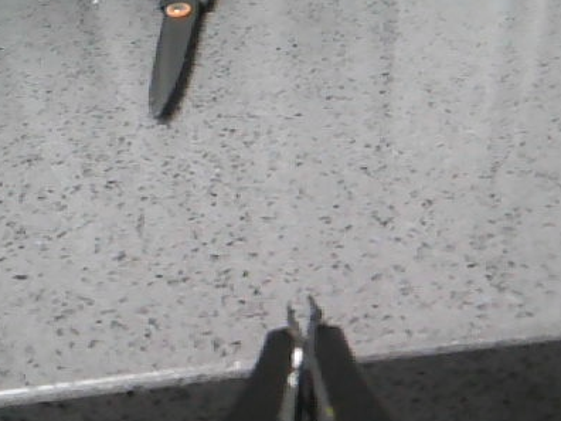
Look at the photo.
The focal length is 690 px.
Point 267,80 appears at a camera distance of 27.3 cm.
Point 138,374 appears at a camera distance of 16.6 cm.
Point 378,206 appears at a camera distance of 20.9 cm.
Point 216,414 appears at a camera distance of 16.8 cm.
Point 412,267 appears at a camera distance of 18.8 cm.
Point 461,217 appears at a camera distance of 20.3 cm.
